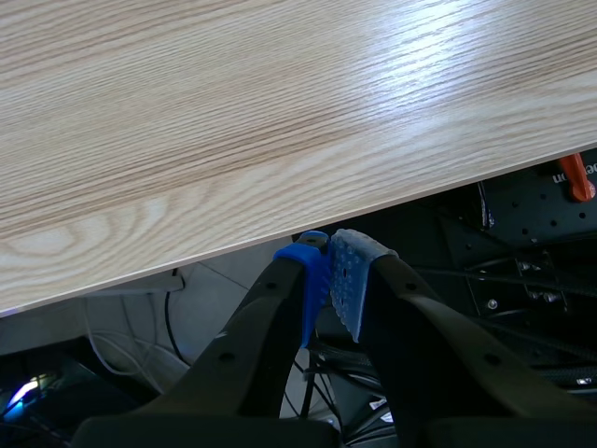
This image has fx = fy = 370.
Depth-wise, the spot at pixel (41,361) exceeds the spot at pixel (118,220) by 26.4in.
Judging by eye, the spot at pixel (49,256) is 7.3in from the camera.
Judging by eye, the spot at pixel (222,410) is 2.2in from the camera.
